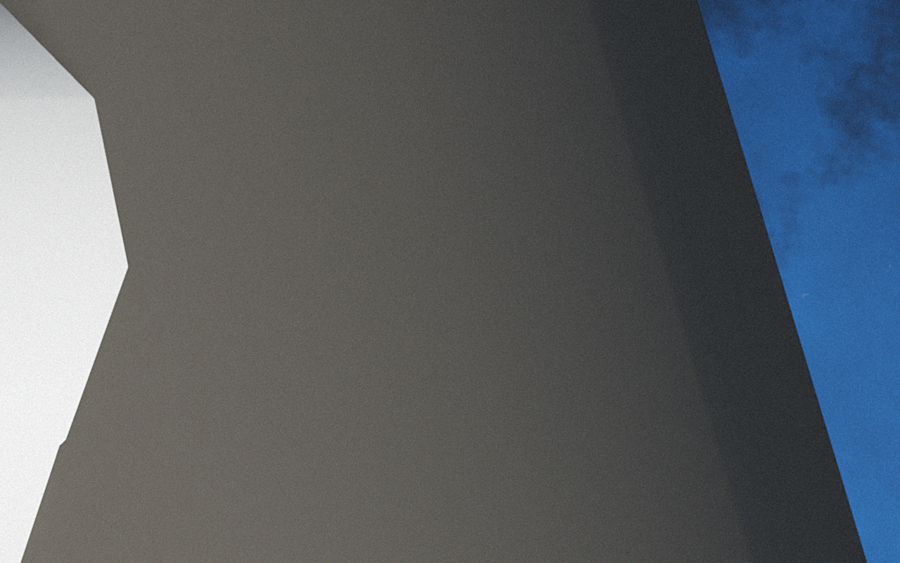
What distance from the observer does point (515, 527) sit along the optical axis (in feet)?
0.599

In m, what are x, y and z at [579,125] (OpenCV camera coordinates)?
(0.014, -0.017, 0.198)

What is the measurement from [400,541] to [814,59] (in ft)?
1.605

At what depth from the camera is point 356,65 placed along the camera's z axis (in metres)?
0.192

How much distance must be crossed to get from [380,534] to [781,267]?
463 mm

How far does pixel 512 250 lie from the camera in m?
0.191

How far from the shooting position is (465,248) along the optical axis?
0.619 ft

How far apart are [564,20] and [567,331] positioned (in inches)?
1.40

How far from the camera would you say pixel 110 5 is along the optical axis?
7.71 inches

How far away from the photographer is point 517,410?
0.186 m

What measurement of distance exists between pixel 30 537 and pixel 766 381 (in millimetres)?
84

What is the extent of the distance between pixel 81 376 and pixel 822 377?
45.8 cm

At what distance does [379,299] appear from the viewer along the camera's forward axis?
0.187 meters

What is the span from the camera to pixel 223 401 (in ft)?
0.613

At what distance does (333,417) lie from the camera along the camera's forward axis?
0.607 ft

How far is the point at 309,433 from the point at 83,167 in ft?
0.125

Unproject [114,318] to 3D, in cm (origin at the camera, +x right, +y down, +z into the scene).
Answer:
(-3.5, 0.4, 19.3)

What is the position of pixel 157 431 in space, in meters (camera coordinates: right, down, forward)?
(-0.030, 0.016, 0.190)
